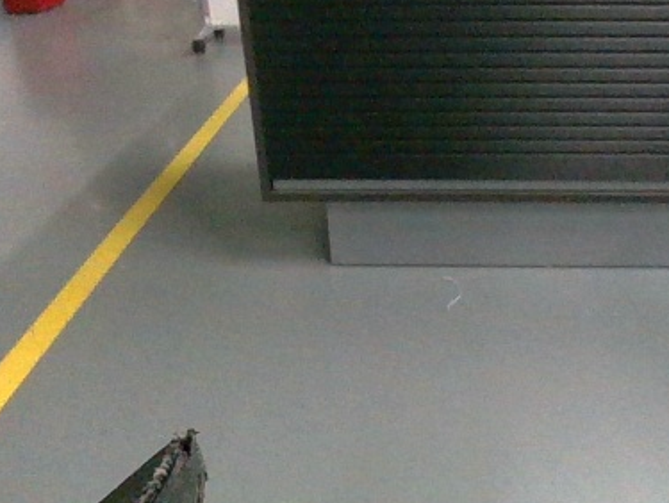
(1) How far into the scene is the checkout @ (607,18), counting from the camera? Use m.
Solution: 1.026 meters.
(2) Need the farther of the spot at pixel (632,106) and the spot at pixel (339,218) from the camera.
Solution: The spot at pixel (339,218).
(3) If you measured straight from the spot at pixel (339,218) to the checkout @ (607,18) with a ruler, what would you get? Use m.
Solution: 0.540 meters.
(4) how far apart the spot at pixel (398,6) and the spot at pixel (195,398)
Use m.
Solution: 0.633 meters.
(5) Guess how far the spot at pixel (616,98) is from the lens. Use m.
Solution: 1.072 meters.
